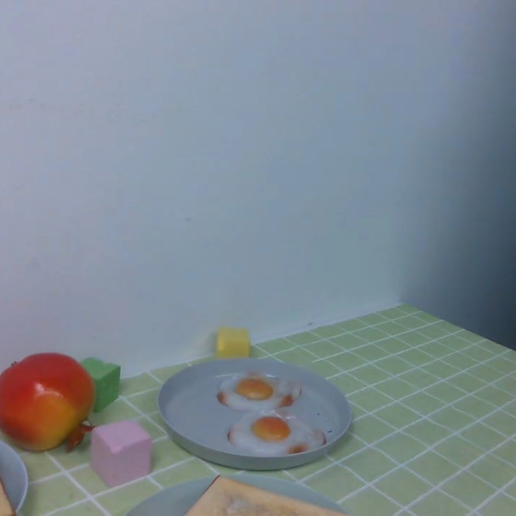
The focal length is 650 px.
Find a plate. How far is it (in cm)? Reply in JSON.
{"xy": [198, 418], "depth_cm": 64.9}
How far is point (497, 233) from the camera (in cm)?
120.5
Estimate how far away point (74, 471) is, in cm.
54.1
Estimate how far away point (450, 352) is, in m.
0.947
